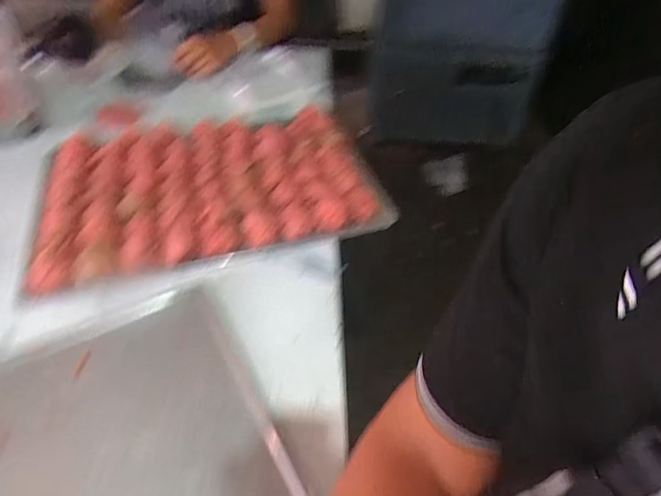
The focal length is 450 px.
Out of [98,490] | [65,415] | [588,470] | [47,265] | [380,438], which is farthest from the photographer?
[47,265]

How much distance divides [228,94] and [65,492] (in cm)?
65.6

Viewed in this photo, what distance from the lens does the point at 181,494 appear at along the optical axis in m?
0.369

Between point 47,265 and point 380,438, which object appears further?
point 47,265

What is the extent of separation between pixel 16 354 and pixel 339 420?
0.324m

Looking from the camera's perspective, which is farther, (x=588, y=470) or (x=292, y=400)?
(x=292, y=400)

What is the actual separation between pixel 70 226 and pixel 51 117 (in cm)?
29.2

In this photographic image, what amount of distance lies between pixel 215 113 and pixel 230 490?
28.42 inches

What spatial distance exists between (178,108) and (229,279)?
513 mm

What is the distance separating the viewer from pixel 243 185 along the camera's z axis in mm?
640

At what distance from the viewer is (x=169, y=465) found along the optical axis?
384 mm

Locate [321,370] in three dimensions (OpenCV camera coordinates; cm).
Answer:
(-0.8, 12.0, 43.9)

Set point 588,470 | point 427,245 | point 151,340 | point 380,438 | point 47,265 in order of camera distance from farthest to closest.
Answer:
point 427,245
point 47,265
point 151,340
point 380,438
point 588,470

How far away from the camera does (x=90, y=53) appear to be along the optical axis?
869 mm

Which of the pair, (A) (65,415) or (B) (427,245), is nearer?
(A) (65,415)

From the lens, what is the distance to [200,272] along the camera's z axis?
52.3 centimetres

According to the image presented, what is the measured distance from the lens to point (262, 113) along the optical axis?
84.1 centimetres

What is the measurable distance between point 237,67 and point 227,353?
2.158 feet

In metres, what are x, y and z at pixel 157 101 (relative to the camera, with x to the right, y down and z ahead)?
(-0.351, -0.297, 0.925)

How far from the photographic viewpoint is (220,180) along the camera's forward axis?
24.63 inches

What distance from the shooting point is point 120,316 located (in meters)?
0.481

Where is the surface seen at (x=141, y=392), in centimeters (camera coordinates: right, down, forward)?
(-17.9, 13.7, 43.2)

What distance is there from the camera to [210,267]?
0.531 m
